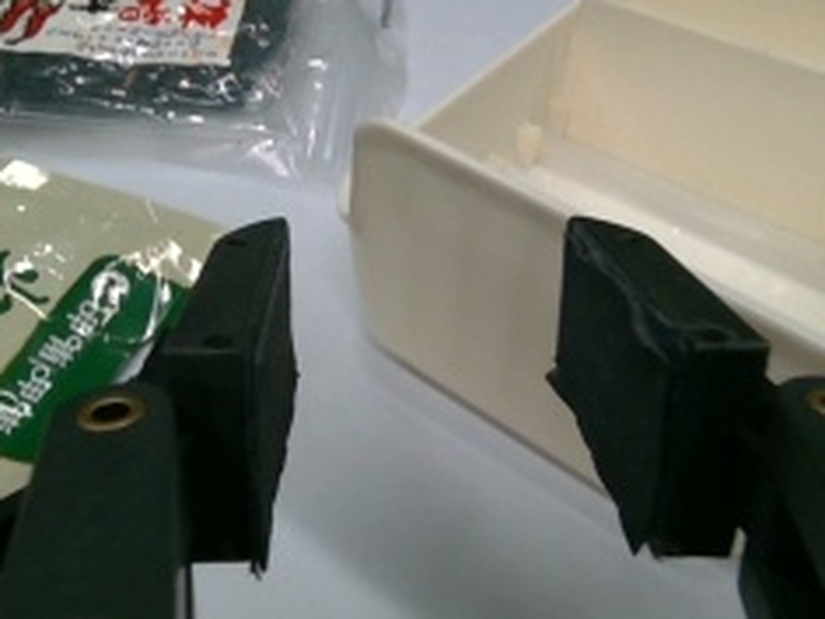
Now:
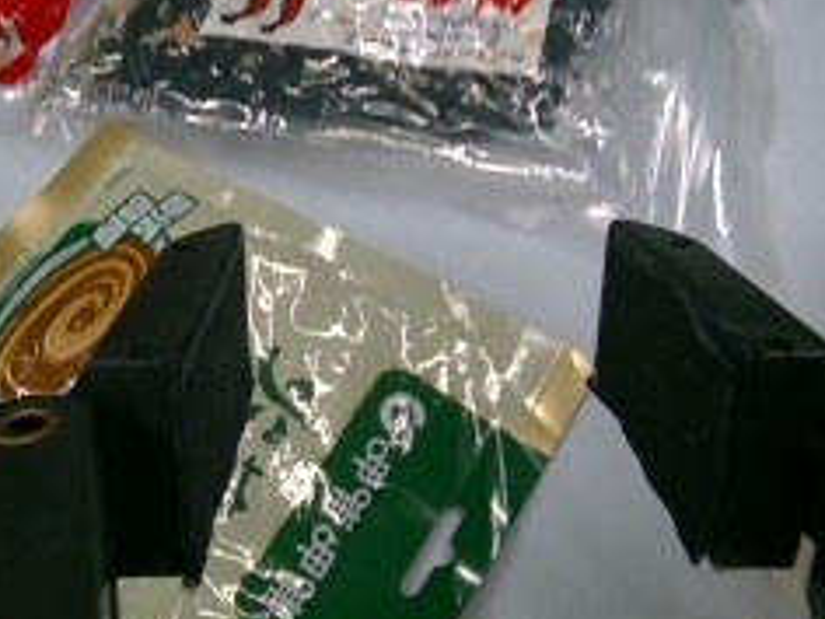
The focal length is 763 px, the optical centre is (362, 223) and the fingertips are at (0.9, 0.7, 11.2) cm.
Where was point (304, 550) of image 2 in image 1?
[23, 384]
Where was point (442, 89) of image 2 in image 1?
[152, 76]
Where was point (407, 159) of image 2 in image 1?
[123, 123]
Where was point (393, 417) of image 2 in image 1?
[102, 288]
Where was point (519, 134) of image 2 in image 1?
[211, 101]
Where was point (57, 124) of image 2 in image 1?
out of view
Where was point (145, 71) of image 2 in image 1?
out of view
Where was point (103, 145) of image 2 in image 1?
out of view
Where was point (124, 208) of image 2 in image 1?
out of view
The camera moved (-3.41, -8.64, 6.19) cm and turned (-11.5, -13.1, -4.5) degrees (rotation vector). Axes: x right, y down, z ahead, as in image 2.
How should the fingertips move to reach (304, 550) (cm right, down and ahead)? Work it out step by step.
Match in image 1: (23, 384)
Lens distortion: small
Corrected for the turn = (23, 384) rotated by (11.5, 13.1, 4.5) degrees = (215, 204)
Parallax in y = 204 - 550 = -346 px
Pixels from centre = 204 - 223 = -19 px
Depth = (focal length · move down - pixels from centre · move ahead) / parallax = (763 · (-8.64) - (-19) · 6.19) / (-346) = (-6592.32 - (-117.61)) / (-346) = -6474.71 / (-346) = 18.7 cm
Right of the camera = (x - centre x) · depth / focal length = (304 - 362) · 18.7 / 763 = -1.4 cm
Down from the camera = (y - centre y) · depth / focal length = (550 - 223) · 18.7 / 763 = 8.0 cm
Offset = (right, down, depth) - fingertips = (-1.4, 8.0, 18.7) - (0.9, 0.7, 11.2) = (-2.3, 7.3, 7.5) cm
Would the fingertips close on that exact spot? no
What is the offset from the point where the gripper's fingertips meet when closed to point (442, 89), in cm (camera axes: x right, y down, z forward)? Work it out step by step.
Match in image 1: (152, 76)
Lens distortion: small
Corrected for the turn = (152, 76) rotated by (11.5, 13.1, 4.5) degrees = (343, -94)
Parallax in y = -94 - 89 = -183 px
Pixels from centre = -94 - 223 = -317 px
Depth = (focal length · move down - pixels from centre · move ahead) / parallax = (763 · (-8.64) - (-317) · 6.19) / (-183) = (-6592.32 - (-1962.23)) / (-183) = -4630.09 / (-183) = 25.3 cm
Right of the camera = (x - centre x) · depth / focal length = (442 - 362) · 25.3 / 763 = 2.7 cm
Down from the camera = (y - centre y) · depth / focal length = (89 - 223) · 25.3 / 763 = -4.4 cm
Offset = (right, down, depth) - fingertips = (2.7, -4.4, 25.3) - (0.9, 0.7, 11.2) = (1.8, -5.1, 14.1) cm
Would the fingertips close on that exact spot? no
